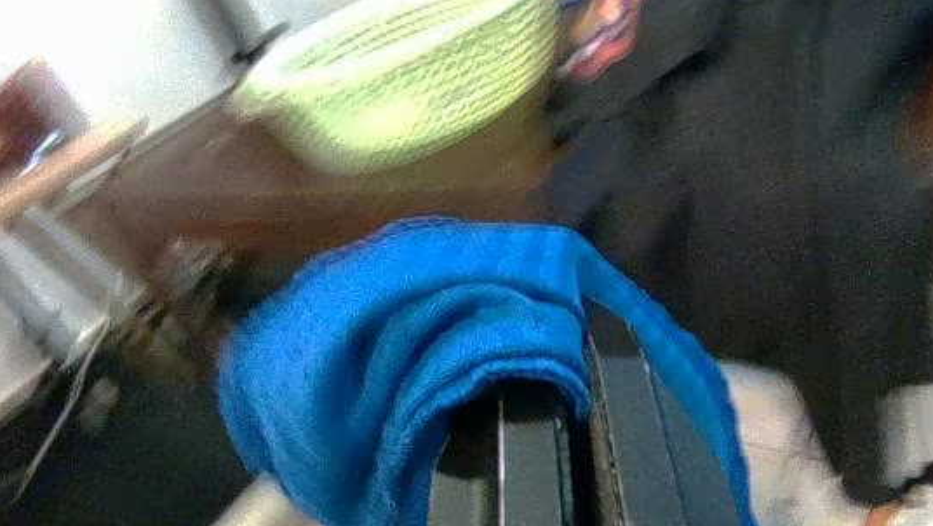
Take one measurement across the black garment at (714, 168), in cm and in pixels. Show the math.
Actual size ≈ 18.9 cm
Endpoints: (557, 168), (906, 170)
Apparent size = sqrt((906 - 557)^2 + (170 - 168)^2) = 349 px
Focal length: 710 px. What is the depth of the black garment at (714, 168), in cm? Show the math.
Distance = focal length * actual size / apparent size = 710 * 18.9 / 349 = 38.4 cm
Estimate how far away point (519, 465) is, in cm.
7.1
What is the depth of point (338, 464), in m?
0.09
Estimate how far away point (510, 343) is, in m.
0.08
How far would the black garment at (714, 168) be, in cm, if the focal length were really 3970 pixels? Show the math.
Distance = focal length * actual size / apparent size = 3970 * 18.9 / 349 = 215.0 cm
